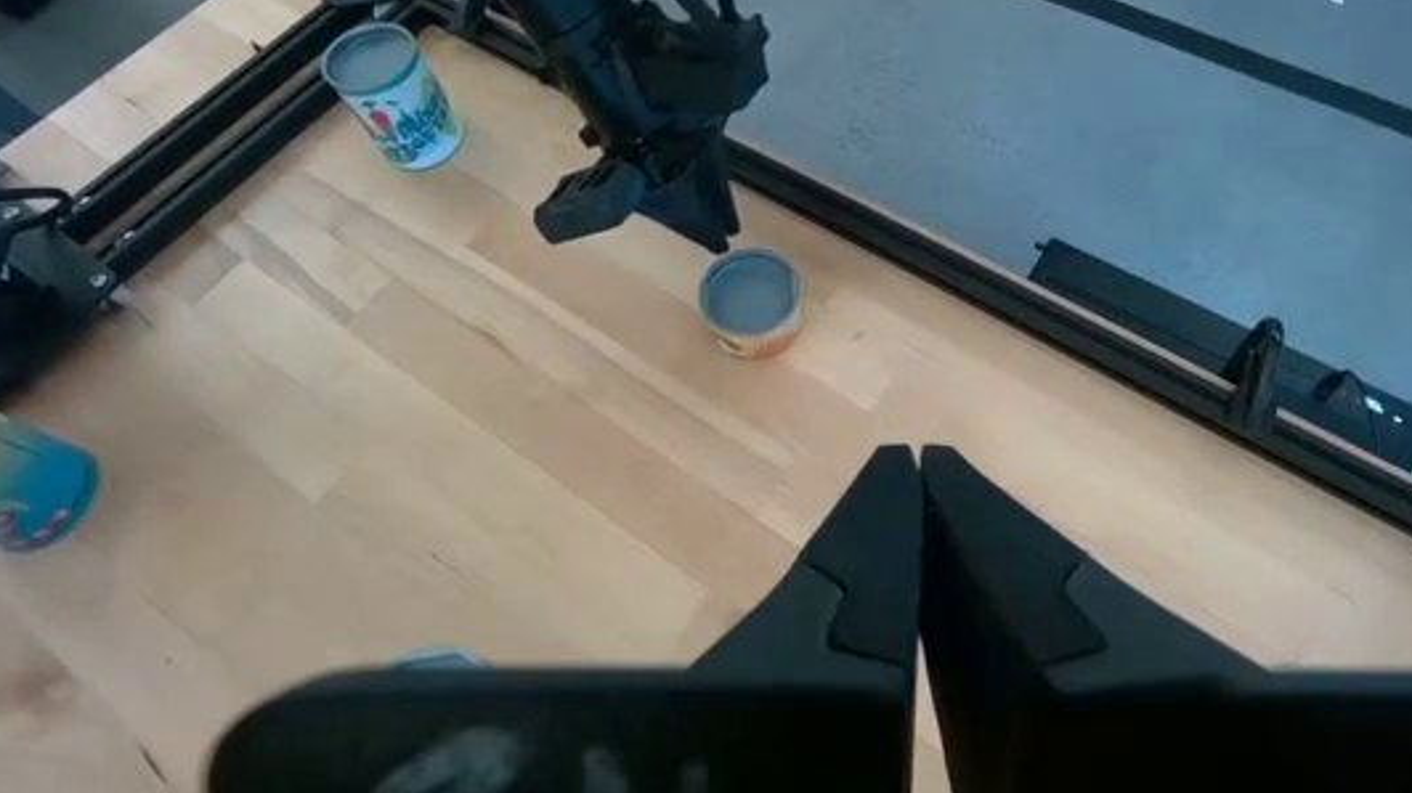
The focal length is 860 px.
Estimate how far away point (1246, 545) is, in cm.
49.0
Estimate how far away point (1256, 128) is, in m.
1.694
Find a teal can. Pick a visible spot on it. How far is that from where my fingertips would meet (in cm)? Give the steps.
Where the fingertips would meet: pixel (916, 482), depth: about 10.9 cm
Teal can: pixel (43, 473), depth: about 50.3 cm
Forward = object depth - fingertip depth = 50.3 - 10.9 = 39.4 cm
Right of the fingertips: about -47.6 cm
Down from the fingertips: about 6.3 cm
Straight-line distance = sqrt(forward^2 + right^2 + down^2) = sqrt(39.4^2 + (-47.6)^2 + 6.3^2) = 62.1 cm
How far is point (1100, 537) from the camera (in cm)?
49.5
